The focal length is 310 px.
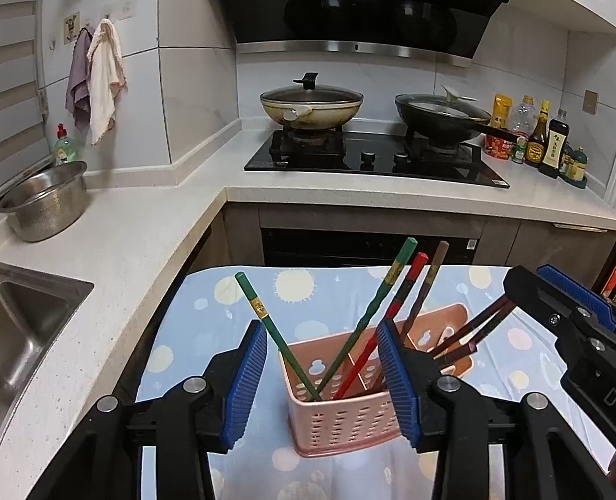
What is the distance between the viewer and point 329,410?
212 mm

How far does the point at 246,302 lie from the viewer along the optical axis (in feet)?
1.562

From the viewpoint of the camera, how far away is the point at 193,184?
0.728m

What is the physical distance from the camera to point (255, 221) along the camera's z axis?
77.6 cm

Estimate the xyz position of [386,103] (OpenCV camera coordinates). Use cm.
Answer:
(30.3, -57.8, 108.8)

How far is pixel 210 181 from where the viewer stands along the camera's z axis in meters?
0.742

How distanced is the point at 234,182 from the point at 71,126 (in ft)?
1.711

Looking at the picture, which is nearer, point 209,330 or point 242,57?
point 209,330

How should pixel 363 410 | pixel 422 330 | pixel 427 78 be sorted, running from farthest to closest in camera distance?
pixel 427 78 → pixel 422 330 → pixel 363 410

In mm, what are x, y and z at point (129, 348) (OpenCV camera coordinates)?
(-247, 136, 359)

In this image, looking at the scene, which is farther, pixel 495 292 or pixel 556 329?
pixel 495 292

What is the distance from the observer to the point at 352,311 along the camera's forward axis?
46.1cm

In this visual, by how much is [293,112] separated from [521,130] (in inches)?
36.60

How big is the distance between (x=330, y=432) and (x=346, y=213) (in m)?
0.558

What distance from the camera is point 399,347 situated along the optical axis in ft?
0.327

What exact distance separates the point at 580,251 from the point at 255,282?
1.014 m

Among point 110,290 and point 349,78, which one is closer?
point 110,290

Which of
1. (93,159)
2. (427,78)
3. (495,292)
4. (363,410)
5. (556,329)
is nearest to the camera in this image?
(556,329)

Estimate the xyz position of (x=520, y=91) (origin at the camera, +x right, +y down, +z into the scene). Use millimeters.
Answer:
(903, -679, 953)

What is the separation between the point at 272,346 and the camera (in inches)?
16.11

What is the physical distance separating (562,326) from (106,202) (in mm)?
863

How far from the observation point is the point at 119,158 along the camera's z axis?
696 millimetres

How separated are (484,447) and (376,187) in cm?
69.2
